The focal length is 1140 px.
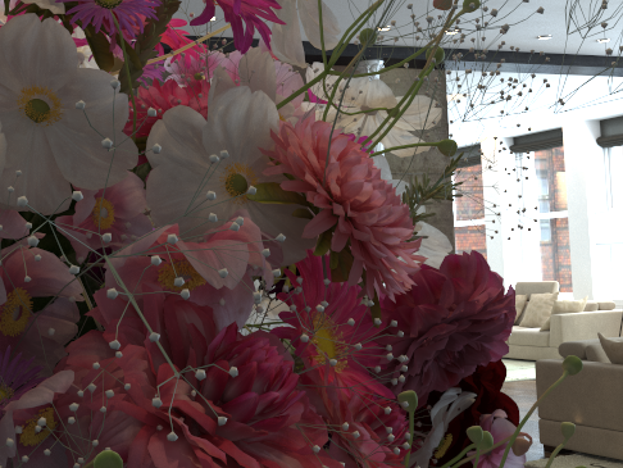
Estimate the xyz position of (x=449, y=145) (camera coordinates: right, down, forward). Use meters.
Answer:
(0.06, -0.04, 0.47)

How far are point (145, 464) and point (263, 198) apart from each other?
12 cm

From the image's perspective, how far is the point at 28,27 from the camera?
366mm

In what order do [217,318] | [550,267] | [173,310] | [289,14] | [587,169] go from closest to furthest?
1. [173,310]
2. [217,318]
3. [289,14]
4. [587,169]
5. [550,267]

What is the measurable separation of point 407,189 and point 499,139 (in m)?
16.3

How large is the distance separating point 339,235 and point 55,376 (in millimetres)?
118

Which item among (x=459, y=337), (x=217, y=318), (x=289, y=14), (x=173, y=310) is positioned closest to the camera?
(x=173, y=310)

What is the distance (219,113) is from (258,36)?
8.20 metres

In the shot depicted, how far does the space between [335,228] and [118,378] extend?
0.12 meters

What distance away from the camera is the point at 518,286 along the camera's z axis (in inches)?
589

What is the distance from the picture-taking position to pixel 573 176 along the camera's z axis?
15.0 metres

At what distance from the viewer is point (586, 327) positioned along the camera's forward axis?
13.3m

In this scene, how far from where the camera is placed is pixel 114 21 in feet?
1.19

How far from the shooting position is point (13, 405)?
0.30 metres

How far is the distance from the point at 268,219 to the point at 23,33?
0.35 feet

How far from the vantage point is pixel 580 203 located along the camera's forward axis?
49.1 feet

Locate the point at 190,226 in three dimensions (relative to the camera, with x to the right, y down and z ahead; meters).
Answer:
(-0.04, 0.00, 0.39)

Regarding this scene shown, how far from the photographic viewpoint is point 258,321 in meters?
0.72

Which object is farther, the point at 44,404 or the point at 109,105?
the point at 109,105

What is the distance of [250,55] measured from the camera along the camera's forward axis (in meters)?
0.45

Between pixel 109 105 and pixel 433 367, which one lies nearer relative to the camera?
pixel 109 105

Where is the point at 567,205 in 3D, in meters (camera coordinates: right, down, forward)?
(3.50, -0.39, 15.75)

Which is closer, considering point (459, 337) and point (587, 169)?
point (459, 337)
